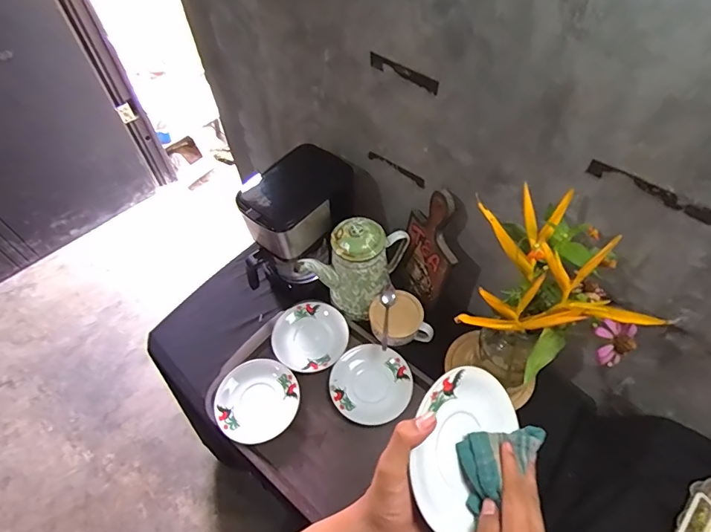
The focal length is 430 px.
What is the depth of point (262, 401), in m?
0.743
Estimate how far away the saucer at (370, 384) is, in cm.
77.1
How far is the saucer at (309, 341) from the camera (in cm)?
82.2
